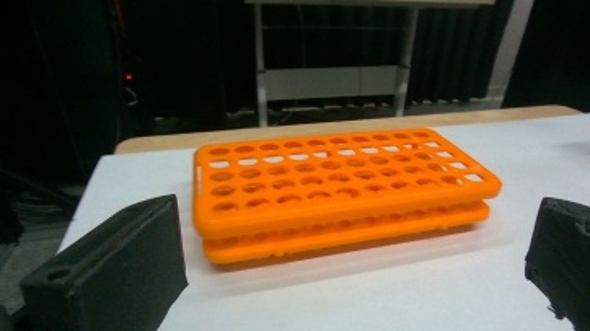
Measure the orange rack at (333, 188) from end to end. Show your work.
Real size ≈ 24.1 cm
Endpoints: (194, 207), (496, 176)
Size in the image = √((496 − 194)² + (207 − 176)²) = 304 px
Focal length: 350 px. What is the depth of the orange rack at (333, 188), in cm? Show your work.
Depth = focal length × real size / size in the image = 350 × 24.1 / 304 = 27.7 cm
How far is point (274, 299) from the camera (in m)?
0.238
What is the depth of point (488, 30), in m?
2.335
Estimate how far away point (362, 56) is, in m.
2.118
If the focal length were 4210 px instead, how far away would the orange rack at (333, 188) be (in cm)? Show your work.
Depth = focal length × real size / size in the image = 4210 × 24.1 / 304 = 333.8 cm
